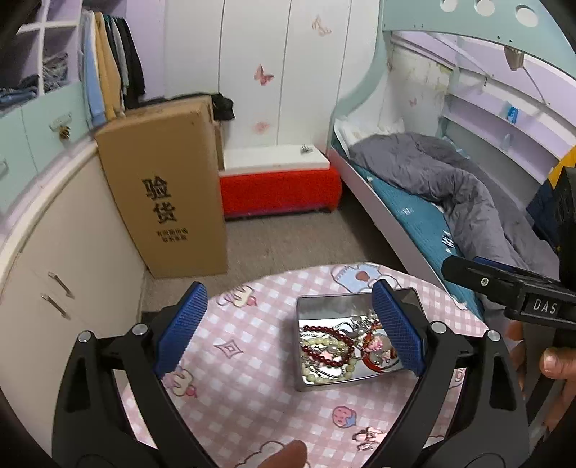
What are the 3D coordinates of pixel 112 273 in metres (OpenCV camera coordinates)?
(-0.708, 0.203, 0.662)

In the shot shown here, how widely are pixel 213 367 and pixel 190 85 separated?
1407mm

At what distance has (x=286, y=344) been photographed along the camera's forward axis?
237 millimetres

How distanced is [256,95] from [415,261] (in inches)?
50.24

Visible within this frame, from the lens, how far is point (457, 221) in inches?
32.61

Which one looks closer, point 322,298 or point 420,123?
point 322,298

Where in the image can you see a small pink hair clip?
(365,437)

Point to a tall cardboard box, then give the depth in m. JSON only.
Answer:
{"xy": [169, 187], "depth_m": 0.749}

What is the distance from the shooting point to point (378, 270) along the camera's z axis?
12.72 inches

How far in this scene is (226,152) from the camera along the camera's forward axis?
4.472 ft

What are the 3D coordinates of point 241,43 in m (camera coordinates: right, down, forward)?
(-0.286, -1.053, 0.970)

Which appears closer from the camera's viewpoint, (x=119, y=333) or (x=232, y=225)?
(x=119, y=333)

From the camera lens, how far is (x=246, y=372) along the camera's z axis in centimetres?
20.6

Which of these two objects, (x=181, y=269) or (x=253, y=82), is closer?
(x=181, y=269)

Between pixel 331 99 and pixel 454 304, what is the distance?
1.450 meters

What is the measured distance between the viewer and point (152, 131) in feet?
1.924

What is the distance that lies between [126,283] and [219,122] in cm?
92.2

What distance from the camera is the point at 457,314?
10.22 inches

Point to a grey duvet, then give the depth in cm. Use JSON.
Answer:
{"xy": [450, 187], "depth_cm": 88.9}

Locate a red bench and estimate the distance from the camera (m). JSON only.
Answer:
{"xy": [281, 191], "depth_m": 1.320}

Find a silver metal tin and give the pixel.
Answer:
(301, 360)

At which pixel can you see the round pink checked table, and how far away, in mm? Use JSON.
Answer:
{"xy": [245, 367], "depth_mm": 210}

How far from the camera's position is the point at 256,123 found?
1356 mm
